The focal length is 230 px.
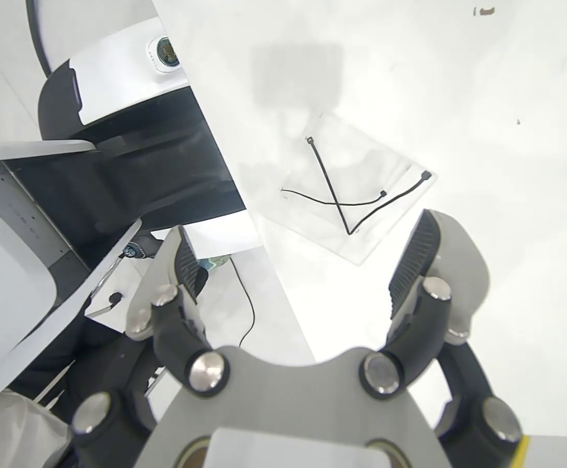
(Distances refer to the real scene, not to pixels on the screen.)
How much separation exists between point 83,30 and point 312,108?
1.111m

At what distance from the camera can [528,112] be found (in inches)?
5.68

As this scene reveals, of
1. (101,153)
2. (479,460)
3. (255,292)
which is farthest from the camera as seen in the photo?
(255,292)

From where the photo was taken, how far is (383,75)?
0.497ft

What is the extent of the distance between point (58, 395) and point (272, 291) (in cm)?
79.4

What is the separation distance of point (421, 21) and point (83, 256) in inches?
26.58

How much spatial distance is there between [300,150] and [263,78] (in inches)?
2.49

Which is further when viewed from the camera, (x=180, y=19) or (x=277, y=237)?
(x=277, y=237)

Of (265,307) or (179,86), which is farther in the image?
(265,307)

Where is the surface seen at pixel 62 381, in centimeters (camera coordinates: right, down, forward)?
(-65.3, 43.3, 78.2)

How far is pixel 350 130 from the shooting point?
177mm

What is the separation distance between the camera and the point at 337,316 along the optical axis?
0.956ft

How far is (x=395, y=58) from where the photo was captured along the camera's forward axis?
0.475ft

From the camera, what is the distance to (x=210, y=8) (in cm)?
15.2

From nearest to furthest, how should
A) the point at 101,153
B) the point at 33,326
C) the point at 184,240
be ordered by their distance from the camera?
the point at 184,240
the point at 33,326
the point at 101,153

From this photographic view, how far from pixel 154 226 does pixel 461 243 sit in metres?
0.724

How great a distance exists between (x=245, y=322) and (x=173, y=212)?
97.4 cm

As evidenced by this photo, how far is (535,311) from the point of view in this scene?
0.747 ft

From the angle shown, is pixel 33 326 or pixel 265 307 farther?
pixel 265 307

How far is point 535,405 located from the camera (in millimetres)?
297

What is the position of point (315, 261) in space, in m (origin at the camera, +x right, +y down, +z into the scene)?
(0.036, 0.028, 0.254)

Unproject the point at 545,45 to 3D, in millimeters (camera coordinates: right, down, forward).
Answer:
(168, -120, 123)

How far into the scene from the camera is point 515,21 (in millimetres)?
121
